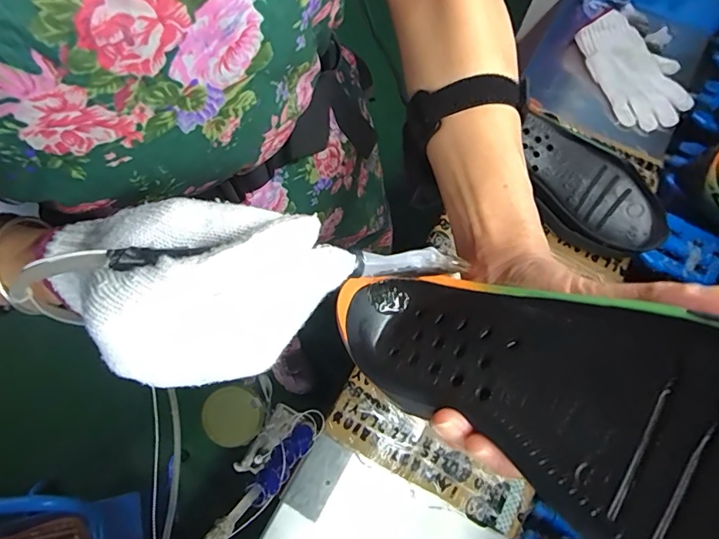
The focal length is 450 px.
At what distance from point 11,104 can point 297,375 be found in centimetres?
111.4

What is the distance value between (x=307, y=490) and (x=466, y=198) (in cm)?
38.5

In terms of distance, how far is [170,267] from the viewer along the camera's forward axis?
0.17 meters

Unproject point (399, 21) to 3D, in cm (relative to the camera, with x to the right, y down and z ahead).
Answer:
(2.8, -18.4, 33.2)

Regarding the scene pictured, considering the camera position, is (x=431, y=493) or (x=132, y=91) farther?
(x=431, y=493)

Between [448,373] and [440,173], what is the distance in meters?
0.14

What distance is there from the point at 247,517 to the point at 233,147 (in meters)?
0.32

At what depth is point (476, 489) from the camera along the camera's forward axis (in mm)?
521

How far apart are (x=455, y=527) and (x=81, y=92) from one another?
0.54 m

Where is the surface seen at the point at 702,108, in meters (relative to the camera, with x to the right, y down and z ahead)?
(0.549, -0.260, 0.768)

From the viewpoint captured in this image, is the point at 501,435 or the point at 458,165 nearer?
the point at 501,435

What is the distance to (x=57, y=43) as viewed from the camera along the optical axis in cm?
14.6

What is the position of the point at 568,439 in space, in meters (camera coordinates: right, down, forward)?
(0.080, 0.066, 0.181)

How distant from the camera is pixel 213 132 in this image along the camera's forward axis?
223 millimetres

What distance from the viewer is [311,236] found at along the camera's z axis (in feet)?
0.64

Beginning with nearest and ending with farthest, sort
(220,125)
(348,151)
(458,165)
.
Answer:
(220,125) → (458,165) → (348,151)

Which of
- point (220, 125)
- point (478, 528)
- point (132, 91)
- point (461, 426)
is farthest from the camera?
point (478, 528)

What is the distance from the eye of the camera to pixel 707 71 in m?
0.81

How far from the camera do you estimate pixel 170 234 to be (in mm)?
195

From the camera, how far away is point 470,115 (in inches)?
11.38

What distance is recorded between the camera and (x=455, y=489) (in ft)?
1.70

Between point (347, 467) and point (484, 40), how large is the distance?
452 mm
